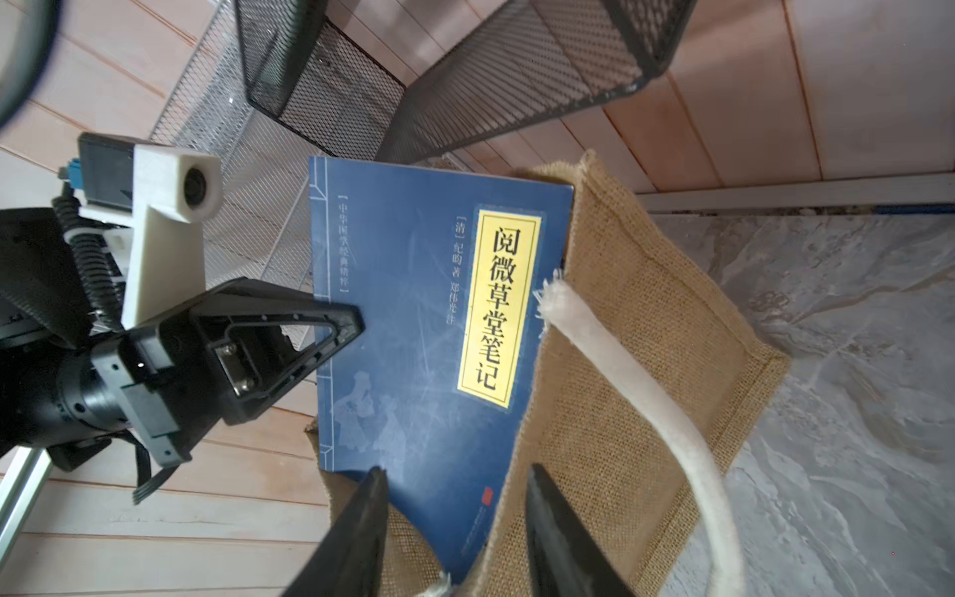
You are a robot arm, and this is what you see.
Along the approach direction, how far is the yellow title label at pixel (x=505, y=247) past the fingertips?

71 mm.

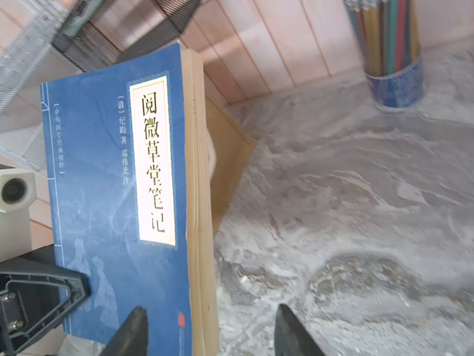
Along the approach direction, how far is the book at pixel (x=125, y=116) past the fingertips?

111 mm.

